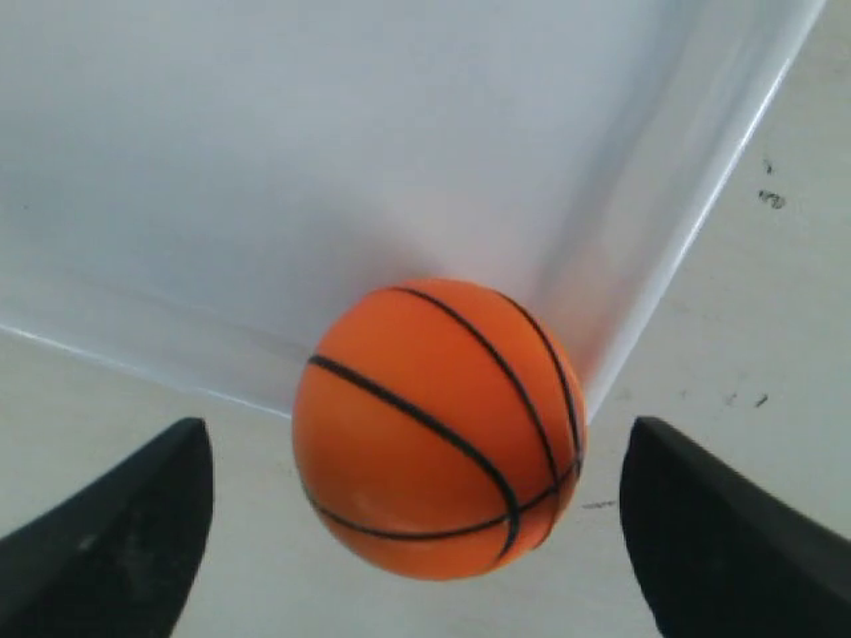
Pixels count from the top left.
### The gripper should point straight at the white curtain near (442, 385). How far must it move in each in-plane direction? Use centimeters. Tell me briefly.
I don't see any white curtain in this image.

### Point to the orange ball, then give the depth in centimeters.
(438, 425), 11.1 cm

